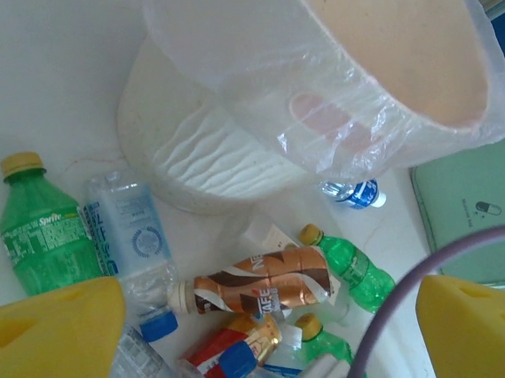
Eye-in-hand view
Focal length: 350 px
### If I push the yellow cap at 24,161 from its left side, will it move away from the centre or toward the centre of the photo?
toward the centre

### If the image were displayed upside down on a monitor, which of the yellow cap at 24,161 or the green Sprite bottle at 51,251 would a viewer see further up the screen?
the green Sprite bottle

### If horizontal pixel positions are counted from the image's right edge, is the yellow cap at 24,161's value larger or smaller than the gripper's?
larger

